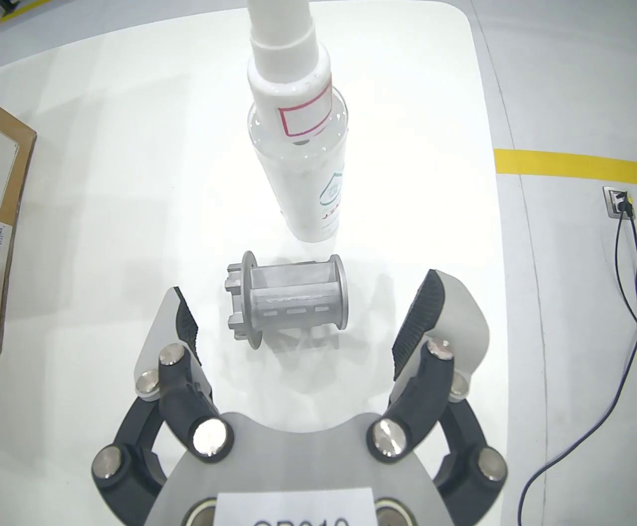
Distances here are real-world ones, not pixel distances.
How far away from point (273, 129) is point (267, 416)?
0.560ft

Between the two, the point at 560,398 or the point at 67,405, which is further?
the point at 560,398

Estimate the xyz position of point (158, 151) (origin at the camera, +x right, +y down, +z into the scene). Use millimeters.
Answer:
(-142, -100, 210)

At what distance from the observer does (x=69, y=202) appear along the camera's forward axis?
210 millimetres

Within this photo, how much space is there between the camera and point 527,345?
68.4 centimetres

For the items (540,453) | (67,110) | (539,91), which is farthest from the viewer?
(539,91)

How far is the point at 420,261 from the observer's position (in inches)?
6.72

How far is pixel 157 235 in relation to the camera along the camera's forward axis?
195mm

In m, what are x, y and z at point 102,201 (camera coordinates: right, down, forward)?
(-0.190, -0.055, 0.206)

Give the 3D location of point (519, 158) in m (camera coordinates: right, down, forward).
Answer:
(0.723, -0.370, 0.815)

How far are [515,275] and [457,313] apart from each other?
866 mm

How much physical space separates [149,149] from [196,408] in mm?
238

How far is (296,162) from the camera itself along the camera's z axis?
0.306 ft

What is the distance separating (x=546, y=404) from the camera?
2.136ft

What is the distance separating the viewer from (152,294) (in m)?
0.19

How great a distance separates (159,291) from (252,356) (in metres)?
0.09

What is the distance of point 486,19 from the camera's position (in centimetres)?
97.2

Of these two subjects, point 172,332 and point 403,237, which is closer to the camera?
point 172,332

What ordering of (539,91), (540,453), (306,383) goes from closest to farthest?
(306,383), (540,453), (539,91)

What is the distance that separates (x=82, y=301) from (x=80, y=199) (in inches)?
3.72

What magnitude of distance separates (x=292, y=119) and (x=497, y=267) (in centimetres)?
16.8

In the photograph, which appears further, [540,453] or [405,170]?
[540,453]

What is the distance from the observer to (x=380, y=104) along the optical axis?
19.7cm
